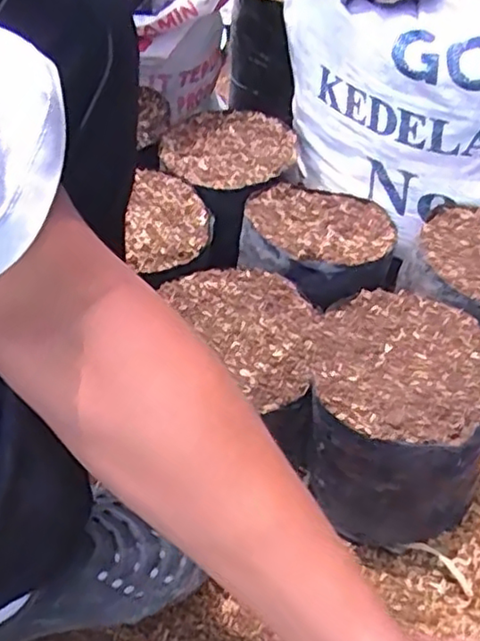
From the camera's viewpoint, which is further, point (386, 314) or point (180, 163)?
point (180, 163)

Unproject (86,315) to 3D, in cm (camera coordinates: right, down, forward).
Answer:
(-6.5, -0.3, 27.7)

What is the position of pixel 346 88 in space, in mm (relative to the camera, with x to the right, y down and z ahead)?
(114, -248, 672)

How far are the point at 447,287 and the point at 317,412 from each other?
0.572 feet

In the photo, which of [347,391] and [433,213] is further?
[433,213]

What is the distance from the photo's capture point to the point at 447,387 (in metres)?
0.50

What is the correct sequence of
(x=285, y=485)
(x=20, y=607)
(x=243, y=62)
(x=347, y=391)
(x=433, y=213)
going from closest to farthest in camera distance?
1. (x=285, y=485)
2. (x=20, y=607)
3. (x=347, y=391)
4. (x=433, y=213)
5. (x=243, y=62)

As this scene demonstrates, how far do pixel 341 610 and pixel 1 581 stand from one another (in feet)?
0.69

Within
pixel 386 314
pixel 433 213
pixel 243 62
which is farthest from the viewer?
pixel 243 62

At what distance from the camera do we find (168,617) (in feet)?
1.77

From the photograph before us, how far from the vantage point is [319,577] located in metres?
0.32

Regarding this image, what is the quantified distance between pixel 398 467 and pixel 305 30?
0.48 meters

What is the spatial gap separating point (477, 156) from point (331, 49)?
0.627 feet

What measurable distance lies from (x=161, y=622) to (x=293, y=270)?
0.32 m

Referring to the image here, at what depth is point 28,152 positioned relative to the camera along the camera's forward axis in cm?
25.3

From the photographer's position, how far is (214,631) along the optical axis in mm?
534

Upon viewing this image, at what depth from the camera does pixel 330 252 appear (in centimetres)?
61.9

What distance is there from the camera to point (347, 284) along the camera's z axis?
59.4 centimetres

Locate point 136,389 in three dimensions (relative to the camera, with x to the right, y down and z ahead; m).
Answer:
(-0.046, 0.030, 0.289)

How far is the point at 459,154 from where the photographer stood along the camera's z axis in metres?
0.65

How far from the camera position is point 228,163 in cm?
71.4

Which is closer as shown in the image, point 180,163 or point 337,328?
point 337,328

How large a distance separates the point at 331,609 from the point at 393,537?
241 millimetres
